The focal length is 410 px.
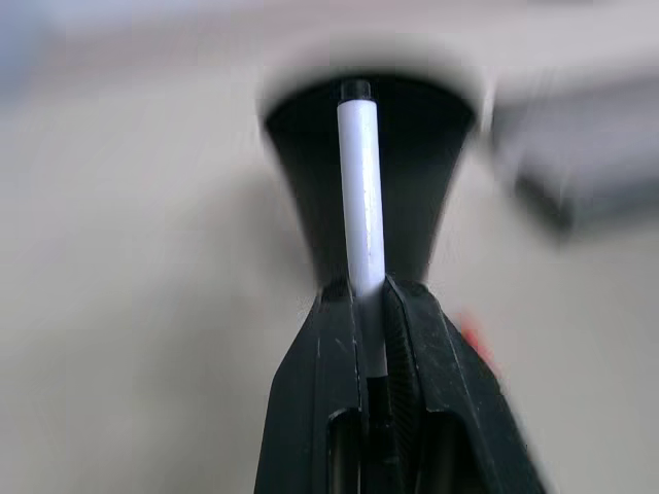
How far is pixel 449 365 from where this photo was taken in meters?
0.06

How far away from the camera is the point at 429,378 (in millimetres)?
61

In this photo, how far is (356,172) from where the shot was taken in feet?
0.31

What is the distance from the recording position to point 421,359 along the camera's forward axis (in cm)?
6.4

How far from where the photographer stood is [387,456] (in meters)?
0.07

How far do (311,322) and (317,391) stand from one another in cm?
1.6

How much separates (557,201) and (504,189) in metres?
0.04

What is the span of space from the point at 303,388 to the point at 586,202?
0.770ft

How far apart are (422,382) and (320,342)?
1.8 cm

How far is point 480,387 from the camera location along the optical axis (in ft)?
0.20

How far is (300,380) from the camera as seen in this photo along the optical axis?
2.48 inches

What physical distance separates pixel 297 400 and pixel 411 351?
2.0cm

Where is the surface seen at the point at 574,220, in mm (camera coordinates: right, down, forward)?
(142, -17, 234)

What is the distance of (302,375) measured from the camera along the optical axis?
64mm

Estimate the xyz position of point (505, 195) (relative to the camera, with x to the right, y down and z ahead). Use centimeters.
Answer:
(11.9, -3.8, 27.4)

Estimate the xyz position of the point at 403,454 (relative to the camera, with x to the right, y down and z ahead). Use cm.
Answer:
(1.2, 3.3, 6.5)

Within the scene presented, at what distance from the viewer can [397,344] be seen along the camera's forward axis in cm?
7.2
